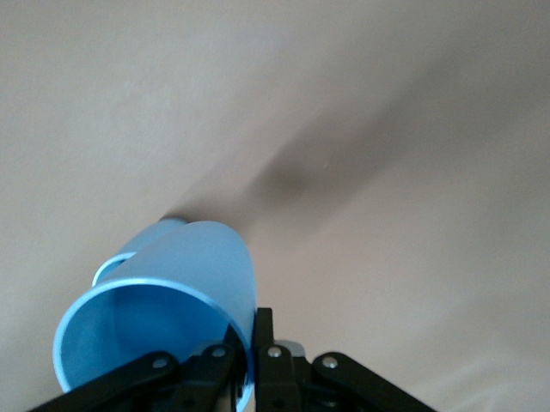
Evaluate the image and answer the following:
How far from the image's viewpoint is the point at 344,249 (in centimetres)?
38.2

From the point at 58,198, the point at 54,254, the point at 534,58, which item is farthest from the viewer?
the point at 54,254

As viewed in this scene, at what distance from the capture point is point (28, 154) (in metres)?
0.337

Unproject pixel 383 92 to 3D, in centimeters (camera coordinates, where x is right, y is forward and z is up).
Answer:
(10.3, 32.0, 11.1)

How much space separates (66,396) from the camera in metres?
0.093

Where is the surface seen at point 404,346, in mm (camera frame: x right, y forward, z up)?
(167, 435, -183)

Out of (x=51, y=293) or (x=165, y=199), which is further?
(x=51, y=293)

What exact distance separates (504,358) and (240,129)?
1.509 ft

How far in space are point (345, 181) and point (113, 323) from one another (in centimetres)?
25.6

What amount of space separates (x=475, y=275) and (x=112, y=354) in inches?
15.63

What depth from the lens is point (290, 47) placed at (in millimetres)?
304

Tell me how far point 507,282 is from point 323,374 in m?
0.401

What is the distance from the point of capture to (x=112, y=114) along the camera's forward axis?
12.77 inches

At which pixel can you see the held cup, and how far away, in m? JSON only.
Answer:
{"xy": [164, 318], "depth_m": 0.189}

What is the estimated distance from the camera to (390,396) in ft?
0.308

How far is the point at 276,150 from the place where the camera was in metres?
0.339

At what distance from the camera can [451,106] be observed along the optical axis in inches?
12.82

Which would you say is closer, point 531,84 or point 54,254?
point 531,84
